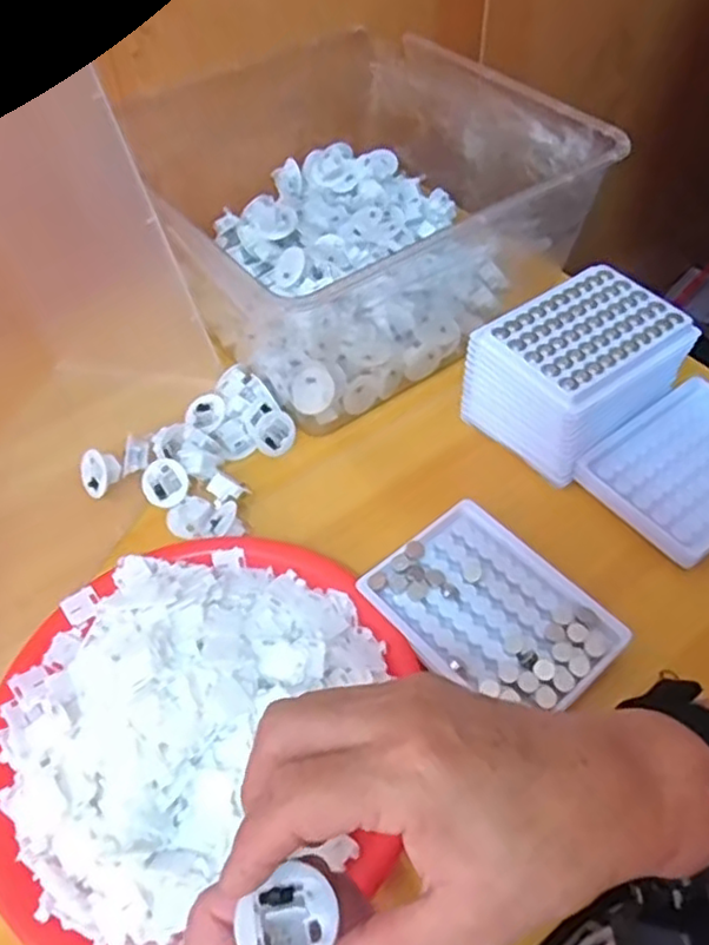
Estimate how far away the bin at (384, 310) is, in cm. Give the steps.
Edge pixels: (205, 324), (625, 135)
Real size ≈ 37.7 cm
Apparent size = √((625 − 205)² + (324 − 135)²) = 461 px
Focal length ≈ 720 px
Distance from the camera = focal length × real size ÷ apparent size = 720 × 37.7 ÷ 461 = 58.9 cm
